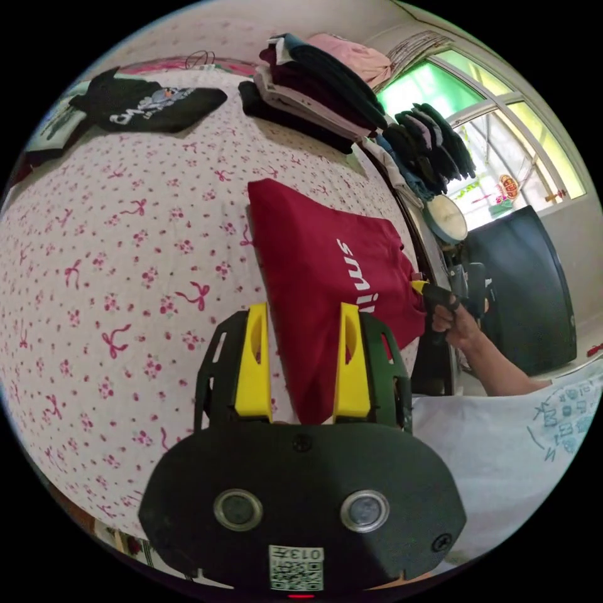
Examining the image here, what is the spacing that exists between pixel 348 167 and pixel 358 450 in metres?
0.547

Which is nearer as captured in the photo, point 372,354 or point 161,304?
point 372,354

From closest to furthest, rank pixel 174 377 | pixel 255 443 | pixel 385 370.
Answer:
pixel 255 443 → pixel 385 370 → pixel 174 377

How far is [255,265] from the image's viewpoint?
178 millimetres

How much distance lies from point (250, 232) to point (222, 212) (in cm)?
3.9

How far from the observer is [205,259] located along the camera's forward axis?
0.149 meters

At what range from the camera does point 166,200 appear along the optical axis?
132mm

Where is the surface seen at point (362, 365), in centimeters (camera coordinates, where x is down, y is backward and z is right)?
(2.9, -7.8, 2.7)

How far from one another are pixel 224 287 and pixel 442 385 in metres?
0.789

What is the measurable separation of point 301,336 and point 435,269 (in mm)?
659

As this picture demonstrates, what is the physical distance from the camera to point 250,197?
0.558 ft

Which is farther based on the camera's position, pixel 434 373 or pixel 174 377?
pixel 434 373

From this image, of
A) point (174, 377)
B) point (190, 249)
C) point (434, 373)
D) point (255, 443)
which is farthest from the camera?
point (434, 373)

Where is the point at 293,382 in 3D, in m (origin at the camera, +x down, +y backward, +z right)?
(0.073, -0.160, -0.011)

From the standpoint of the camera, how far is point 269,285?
6.92 inches

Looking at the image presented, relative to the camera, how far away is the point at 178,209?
13.9 centimetres

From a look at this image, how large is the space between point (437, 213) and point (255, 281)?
0.969m

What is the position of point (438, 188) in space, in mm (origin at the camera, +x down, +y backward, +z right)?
(-507, -538, 583)

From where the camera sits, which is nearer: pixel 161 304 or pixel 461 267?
pixel 161 304

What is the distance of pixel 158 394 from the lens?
0.102 meters

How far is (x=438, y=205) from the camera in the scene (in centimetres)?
67.1

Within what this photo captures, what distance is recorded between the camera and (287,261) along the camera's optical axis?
160mm

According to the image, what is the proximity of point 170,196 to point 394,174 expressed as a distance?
2.250 feet
